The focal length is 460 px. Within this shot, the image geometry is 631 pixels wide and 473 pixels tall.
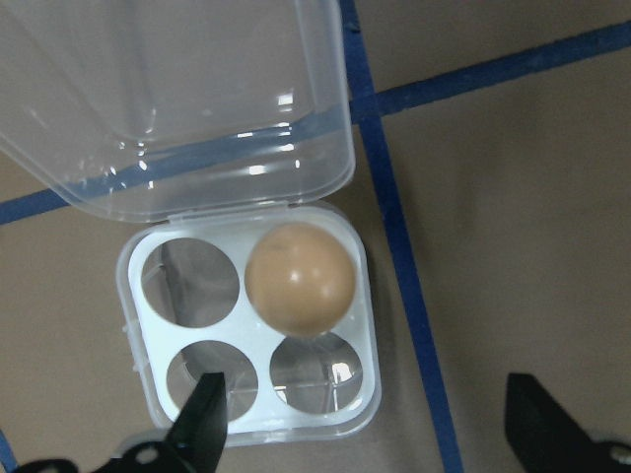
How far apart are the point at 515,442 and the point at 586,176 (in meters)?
0.13

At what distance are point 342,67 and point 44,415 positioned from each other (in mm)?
237

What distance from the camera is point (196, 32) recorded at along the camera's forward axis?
7.60 inches

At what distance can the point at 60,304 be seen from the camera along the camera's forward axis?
22.9 centimetres

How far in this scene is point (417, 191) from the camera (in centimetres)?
20.7

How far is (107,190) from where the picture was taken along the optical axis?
0.21 meters

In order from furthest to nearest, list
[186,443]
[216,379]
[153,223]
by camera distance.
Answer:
[153,223]
[216,379]
[186,443]

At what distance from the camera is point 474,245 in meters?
0.21

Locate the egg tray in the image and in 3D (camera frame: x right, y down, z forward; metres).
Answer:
[149, 329], at (-0.073, 0.040, 0.194)

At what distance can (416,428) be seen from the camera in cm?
23.4

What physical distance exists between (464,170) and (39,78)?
0.19 meters

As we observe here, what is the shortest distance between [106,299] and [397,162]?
15.6cm

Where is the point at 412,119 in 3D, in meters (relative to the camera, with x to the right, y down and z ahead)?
(0.041, -0.051, 0.199)

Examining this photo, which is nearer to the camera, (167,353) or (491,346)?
(167,353)

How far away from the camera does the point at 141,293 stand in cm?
19.1

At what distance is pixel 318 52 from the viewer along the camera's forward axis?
0.19 m

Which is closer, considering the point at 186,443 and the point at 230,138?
the point at 186,443

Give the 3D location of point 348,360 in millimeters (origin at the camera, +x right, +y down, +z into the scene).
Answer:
(14, 60, 220)
